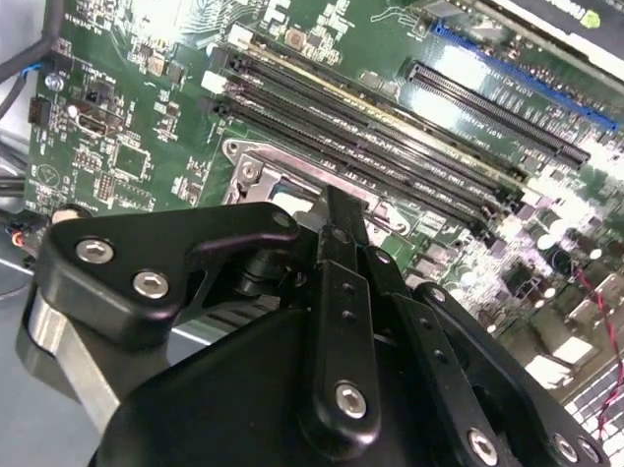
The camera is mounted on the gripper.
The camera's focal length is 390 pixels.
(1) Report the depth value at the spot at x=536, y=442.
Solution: about 0.08 m
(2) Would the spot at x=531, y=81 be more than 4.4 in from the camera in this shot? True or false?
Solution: true
